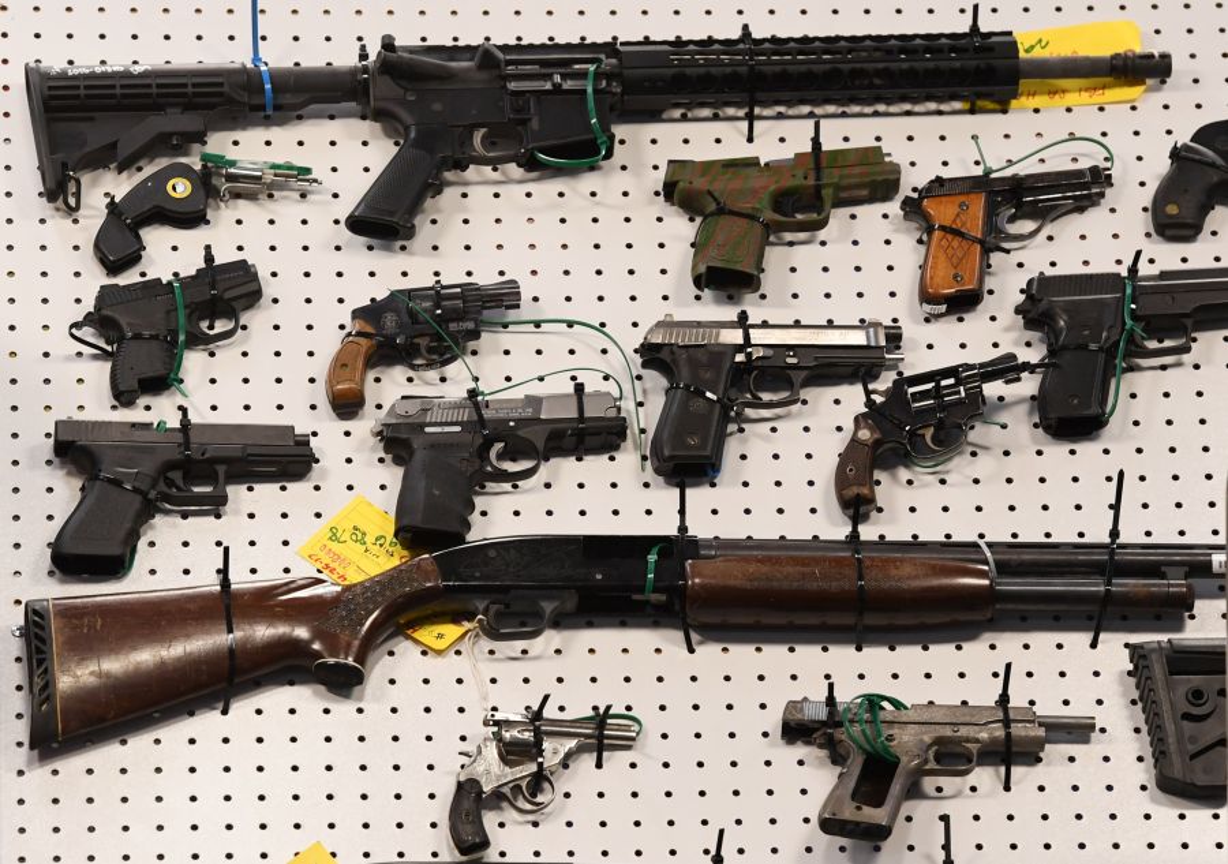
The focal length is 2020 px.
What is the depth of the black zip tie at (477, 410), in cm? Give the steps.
Edge pixels: (473, 387), (486, 439)
Physical size ≈ 13.3 cm
Apparent size = sqrt((486 - 473)^2 + (439 - 387)^2) = 54 px
Depth = focal length * physical size / apparent size = 2020 * 13.3 / 54 = 497.5 cm
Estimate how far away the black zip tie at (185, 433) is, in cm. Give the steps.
Edge pixels: (183, 405), (187, 461)
Physical size ≈ 14.0 cm
Apparent size = sqrt((187 - 183)^2 + (461 - 405)^2) = 56 px
Depth = focal length * physical size / apparent size = 2020 * 14.0 / 56 = 505.0 cm
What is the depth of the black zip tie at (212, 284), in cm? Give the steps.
Edge pixels: (206, 243), (214, 325)
Physical size ≈ 21.1 cm
Apparent size = sqrt((214 - 206)^2 + (325 - 243)^2) = 82 px
Depth = focal length * physical size / apparent size = 2020 * 21.1 / 82 = 519.8 cm
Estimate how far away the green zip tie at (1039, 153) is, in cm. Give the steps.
Edge pixels: (977, 155), (1114, 155)
Physical size ≈ 37.1 cm
Apparent size = 1114 - 977 = 137 px
Depth = focal length * physical size / apparent size = 2020 * 37.1 / 137 = 547.0 cm
